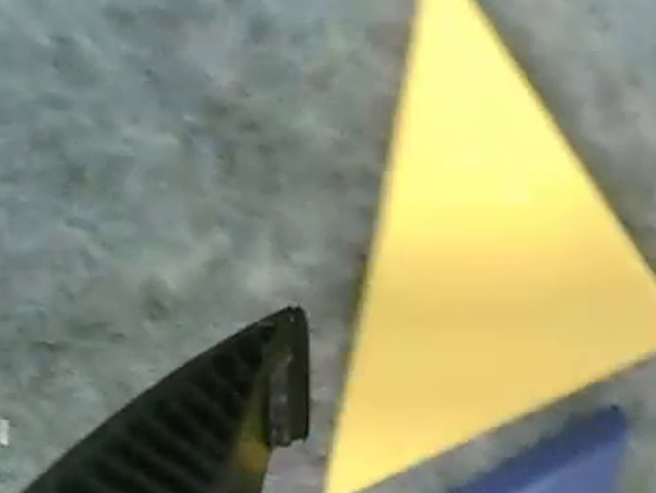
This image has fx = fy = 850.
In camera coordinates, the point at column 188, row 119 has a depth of 12.4 centimetres.
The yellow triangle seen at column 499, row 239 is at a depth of 12.3 centimetres.
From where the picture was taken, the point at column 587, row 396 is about 14.7 centimetres away.
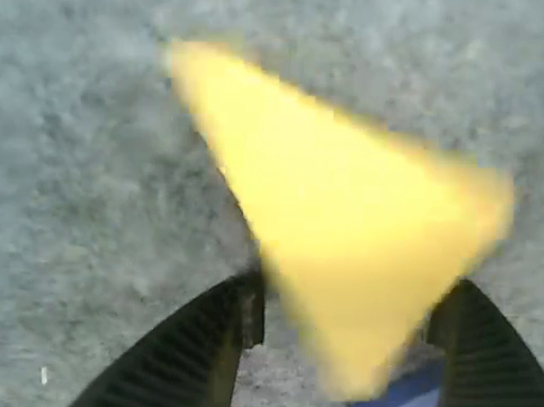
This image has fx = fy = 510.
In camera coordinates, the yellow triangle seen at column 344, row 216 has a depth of 9.9 centimetres.
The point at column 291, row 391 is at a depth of 13.6 centimetres.
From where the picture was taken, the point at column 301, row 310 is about 11.3 centimetres away.
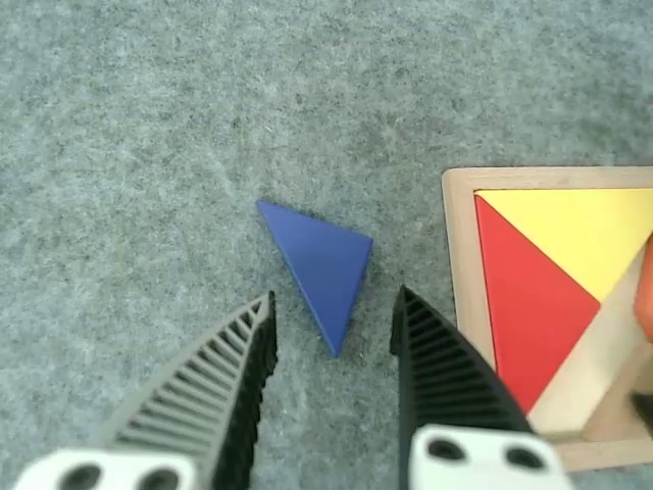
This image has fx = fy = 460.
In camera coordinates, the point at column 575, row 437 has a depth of 18.0 centimetres.
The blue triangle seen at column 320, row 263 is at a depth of 17.5 centimetres.
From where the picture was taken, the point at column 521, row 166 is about 20.9 centimetres away.
